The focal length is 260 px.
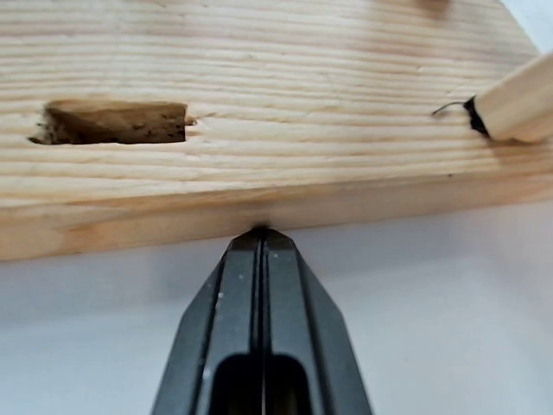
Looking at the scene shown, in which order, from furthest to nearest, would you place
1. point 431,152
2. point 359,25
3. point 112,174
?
point 359,25
point 431,152
point 112,174

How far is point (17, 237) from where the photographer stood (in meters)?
0.074

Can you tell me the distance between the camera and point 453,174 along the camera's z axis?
3.53 inches

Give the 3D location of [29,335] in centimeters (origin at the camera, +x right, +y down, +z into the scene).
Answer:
(-7.2, 3.4, 7.8)

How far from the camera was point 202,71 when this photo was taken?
0.298 feet

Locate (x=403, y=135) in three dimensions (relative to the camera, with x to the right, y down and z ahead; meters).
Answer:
(0.048, -0.031, 0.093)

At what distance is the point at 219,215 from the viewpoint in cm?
8.3

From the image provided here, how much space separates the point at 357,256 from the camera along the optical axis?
102mm

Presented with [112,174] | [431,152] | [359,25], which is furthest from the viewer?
[359,25]

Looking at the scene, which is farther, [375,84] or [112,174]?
[375,84]

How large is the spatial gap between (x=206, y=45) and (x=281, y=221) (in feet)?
0.229

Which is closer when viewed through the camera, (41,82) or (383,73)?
(41,82)

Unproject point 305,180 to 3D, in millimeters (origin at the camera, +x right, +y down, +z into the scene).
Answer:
(11, -13, 79)

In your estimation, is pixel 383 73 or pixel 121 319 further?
pixel 383 73

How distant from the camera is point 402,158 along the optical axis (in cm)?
8.9

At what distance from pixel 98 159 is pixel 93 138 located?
23mm

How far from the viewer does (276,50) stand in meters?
0.101

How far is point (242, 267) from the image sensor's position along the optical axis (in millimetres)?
71

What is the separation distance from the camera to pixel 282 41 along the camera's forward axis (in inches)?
4.08

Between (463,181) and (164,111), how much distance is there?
0.347 ft

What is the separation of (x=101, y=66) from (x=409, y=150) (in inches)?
4.14

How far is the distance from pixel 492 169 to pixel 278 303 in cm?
9.3

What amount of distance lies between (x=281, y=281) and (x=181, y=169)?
0.137ft
